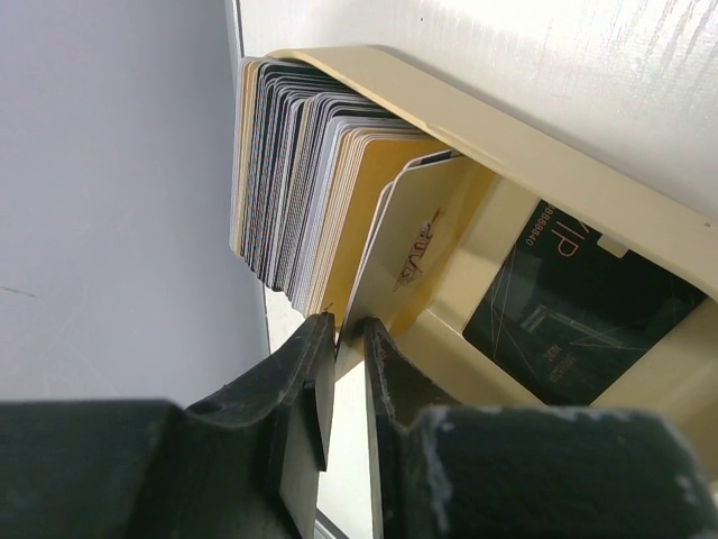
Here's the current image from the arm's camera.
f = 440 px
> Calculate the distance from the point at (561, 33) to the point at (659, 353).
A: 2.1 cm B: 9.5 cm C: 4.4 cm
B
> Judging from the image, how far is the point at (20, 262) from the point at (646, 290)?
A: 49.6 cm B: 29.1 cm
B
> Which has the lower depth value, the point at (20, 262) or the point at (286, 247)?
A: the point at (20, 262) B: the point at (286, 247)
B
> What's the as-the-crow-flies distance from the point at (286, 247) to the point at (591, 91)?
A: 10.3 cm B: 2.2 cm C: 3.7 cm D: 6.1 cm
A
> Is the gap between the camera and the point at (591, 91) smaller than 30 cm?
A: Yes B: No
A
> distance from camera to the point at (561, 33)?
A: 4.8 cm B: 12.4 cm C: 7.7 cm
B
> What distance is the point at (442, 216) from the camera at?
A: 25.5 cm B: 12.6 cm C: 6.3 cm
B
